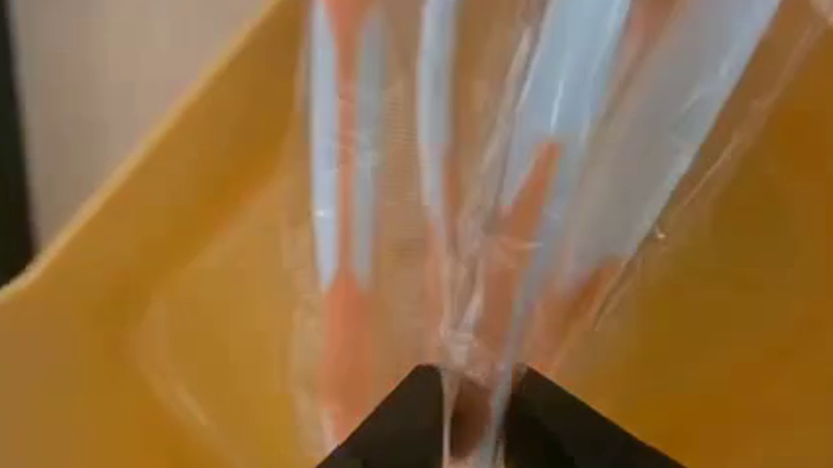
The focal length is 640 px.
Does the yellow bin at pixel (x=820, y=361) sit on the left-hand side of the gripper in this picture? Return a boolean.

false

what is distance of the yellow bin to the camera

153 mm

